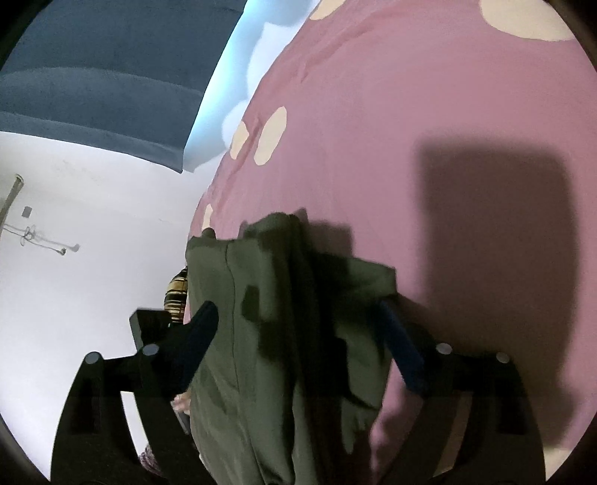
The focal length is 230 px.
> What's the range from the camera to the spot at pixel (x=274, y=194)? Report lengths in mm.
Somewhere near 252 mm.
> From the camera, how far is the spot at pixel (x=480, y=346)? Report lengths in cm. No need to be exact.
The camera is 6 cm from the spot at pixel (x=480, y=346).
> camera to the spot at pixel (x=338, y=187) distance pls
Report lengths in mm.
Roughly 157 mm from the viewpoint.
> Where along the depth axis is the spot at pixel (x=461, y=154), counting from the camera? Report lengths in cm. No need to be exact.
I'd say 8 cm.
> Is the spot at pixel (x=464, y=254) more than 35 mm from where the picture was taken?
Yes.
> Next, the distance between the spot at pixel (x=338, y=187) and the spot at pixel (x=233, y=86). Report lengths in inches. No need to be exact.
Roughly 26 in in a straight line.
